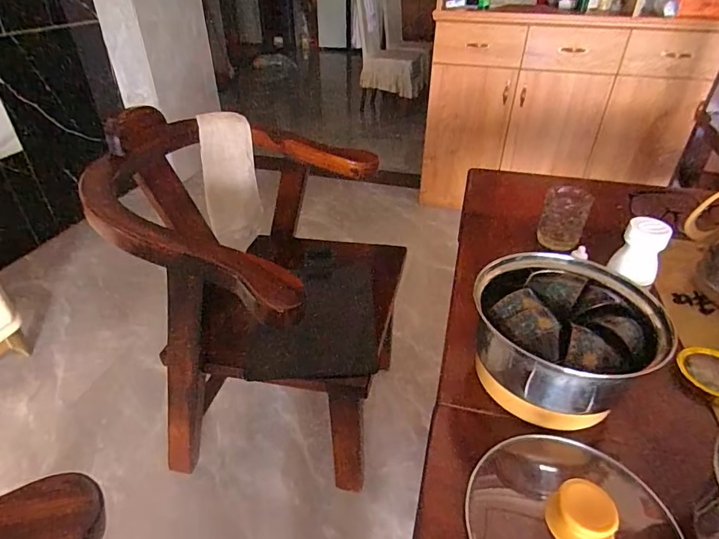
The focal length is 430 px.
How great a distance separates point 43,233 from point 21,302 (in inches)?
16.12

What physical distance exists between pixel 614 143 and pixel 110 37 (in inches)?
91.34

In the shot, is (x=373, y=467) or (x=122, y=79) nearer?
(x=373, y=467)

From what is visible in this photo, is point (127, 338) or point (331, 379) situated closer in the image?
point (331, 379)

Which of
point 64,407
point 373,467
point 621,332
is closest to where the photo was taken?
point 621,332

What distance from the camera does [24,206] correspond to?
1777mm

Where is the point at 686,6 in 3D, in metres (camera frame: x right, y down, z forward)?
(1.332, -1.072, 1.772)

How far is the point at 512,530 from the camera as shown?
1.212ft

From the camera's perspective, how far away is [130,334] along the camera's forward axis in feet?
4.715

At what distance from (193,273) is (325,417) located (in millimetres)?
664

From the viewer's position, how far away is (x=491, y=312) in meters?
0.392

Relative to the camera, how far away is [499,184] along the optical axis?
0.900m

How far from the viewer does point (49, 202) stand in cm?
184.1

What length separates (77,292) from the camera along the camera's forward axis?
1.633 m

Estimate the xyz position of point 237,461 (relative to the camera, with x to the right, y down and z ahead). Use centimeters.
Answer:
(-30.9, 48.6, 110.1)

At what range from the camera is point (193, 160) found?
1004 millimetres

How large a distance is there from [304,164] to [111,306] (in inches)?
40.99

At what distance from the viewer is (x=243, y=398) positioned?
1.222m

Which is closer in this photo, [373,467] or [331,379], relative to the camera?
[331,379]

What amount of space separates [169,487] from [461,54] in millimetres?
1945

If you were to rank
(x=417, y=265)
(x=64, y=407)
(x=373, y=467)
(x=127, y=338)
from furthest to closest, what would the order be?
(x=417, y=265)
(x=127, y=338)
(x=64, y=407)
(x=373, y=467)

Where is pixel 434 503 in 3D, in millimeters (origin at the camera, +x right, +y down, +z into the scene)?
(59, 184, 342)

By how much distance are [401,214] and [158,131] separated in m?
1.331
